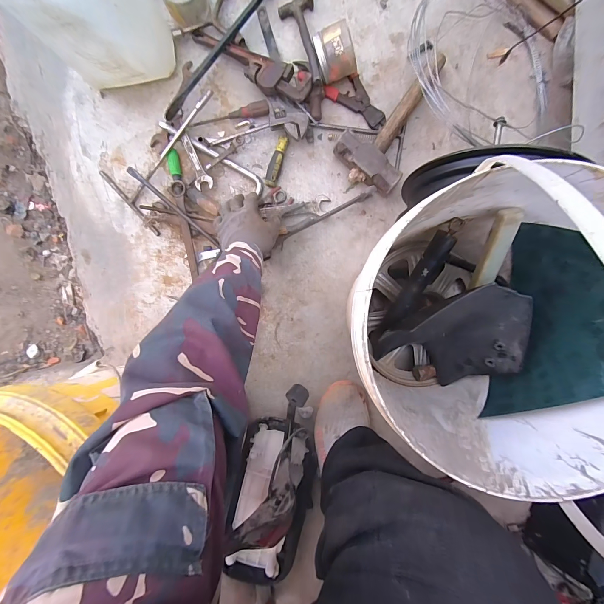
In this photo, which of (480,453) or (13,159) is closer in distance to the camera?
(480,453)

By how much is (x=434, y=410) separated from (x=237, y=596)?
1.758 ft

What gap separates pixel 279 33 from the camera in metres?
0.612

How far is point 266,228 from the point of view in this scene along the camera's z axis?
1.706 feet

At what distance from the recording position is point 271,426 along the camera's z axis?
0.622 m

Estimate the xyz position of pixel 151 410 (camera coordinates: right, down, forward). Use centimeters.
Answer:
(-12.4, 8.9, 24.5)

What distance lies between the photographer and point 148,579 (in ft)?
0.505

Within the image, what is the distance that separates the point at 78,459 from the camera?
233 millimetres

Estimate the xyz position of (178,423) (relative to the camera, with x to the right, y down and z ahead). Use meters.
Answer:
(-0.097, 0.095, 0.234)

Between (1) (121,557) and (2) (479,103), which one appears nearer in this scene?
(1) (121,557)

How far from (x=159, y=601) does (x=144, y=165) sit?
723 millimetres

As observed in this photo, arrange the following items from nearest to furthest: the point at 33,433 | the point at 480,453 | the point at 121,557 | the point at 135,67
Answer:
the point at 121,557 → the point at 33,433 → the point at 480,453 → the point at 135,67

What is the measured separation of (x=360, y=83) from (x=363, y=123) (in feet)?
0.257

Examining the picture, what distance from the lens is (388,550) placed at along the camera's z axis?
22.1 centimetres

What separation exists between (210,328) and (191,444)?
12.3 centimetres

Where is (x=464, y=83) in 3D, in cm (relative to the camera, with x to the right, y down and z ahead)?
(33.6, -45.2, 61.6)

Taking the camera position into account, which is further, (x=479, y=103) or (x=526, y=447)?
(x=479, y=103)

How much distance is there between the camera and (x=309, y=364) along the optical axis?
2.110 feet

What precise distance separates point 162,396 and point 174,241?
48.7 cm

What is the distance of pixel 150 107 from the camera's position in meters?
0.633

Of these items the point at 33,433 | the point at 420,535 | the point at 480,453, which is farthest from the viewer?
the point at 480,453

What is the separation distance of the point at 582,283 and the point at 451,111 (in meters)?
0.447

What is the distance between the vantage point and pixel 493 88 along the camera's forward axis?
0.613 m
